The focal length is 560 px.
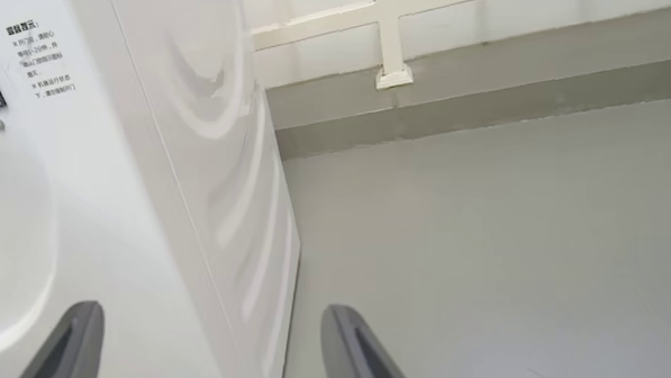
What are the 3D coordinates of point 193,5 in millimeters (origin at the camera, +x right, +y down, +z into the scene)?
(-127, -169, 505)

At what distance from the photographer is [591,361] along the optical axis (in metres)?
0.65

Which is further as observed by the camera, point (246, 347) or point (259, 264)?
point (259, 264)

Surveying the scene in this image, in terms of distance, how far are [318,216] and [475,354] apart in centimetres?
38.4

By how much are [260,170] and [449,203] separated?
381mm

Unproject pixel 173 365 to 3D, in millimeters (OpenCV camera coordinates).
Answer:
(-134, 150, 449)

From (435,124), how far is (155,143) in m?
0.84

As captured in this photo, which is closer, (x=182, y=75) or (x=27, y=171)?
(x=27, y=171)

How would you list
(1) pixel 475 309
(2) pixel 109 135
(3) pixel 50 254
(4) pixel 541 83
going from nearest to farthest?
(2) pixel 109 135 < (3) pixel 50 254 < (1) pixel 475 309 < (4) pixel 541 83

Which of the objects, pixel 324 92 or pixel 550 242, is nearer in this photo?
pixel 550 242

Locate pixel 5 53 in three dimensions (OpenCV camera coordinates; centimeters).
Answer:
(-19.8, -8.5, 30.8)

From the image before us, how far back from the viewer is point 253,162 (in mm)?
655

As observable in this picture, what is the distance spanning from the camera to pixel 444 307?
753 mm

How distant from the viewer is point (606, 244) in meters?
0.81

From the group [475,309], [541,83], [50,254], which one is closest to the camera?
[50,254]

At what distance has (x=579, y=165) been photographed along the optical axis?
3.218 ft

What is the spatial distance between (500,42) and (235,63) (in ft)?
2.72

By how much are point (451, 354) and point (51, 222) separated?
0.49 meters

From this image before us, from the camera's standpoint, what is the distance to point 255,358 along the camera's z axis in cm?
56.3

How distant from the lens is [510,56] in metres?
1.24

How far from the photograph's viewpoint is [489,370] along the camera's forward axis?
0.66m

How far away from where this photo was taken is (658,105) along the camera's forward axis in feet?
3.62

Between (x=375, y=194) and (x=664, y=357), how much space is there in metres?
0.49
